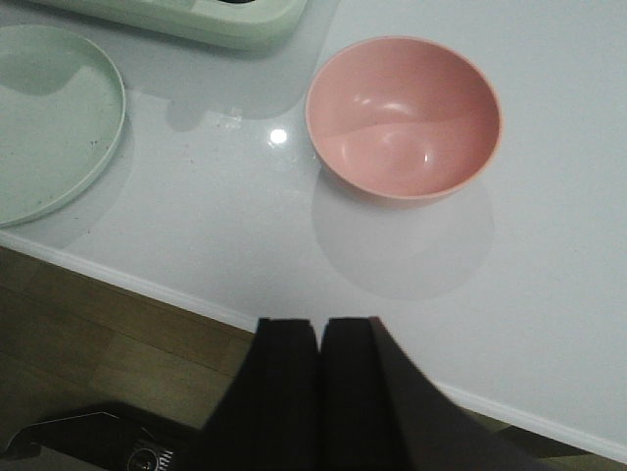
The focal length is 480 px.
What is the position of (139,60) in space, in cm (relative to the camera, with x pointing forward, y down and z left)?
(41.9, -14.1, 14.7)

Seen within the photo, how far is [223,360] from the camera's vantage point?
42.69 inches

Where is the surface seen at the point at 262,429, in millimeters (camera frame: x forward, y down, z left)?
(75, 32, 7)

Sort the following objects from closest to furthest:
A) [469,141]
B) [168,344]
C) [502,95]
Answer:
1. [469,141]
2. [502,95]
3. [168,344]

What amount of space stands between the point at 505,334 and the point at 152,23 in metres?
0.35

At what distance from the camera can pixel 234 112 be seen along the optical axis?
400 mm

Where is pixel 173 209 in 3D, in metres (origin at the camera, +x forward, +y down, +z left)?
(0.364, -0.011, 0.103)

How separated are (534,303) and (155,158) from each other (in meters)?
0.30

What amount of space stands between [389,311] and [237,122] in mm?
194

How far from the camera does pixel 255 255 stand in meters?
0.35

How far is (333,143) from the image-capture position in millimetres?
370

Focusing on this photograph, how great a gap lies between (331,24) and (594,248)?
0.29m

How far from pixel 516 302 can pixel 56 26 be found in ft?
1.47

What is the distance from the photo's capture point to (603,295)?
13.44 inches

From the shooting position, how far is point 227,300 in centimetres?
33.8

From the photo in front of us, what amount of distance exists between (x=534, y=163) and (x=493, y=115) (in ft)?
0.25

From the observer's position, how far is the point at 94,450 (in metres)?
0.93

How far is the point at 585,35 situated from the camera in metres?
0.44

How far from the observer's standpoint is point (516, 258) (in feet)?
1.15

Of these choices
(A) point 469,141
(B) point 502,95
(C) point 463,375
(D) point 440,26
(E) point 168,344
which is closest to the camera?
(C) point 463,375

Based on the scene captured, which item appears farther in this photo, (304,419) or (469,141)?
(469,141)

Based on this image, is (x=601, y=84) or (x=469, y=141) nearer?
(x=469, y=141)

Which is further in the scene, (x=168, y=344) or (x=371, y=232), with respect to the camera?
(x=168, y=344)
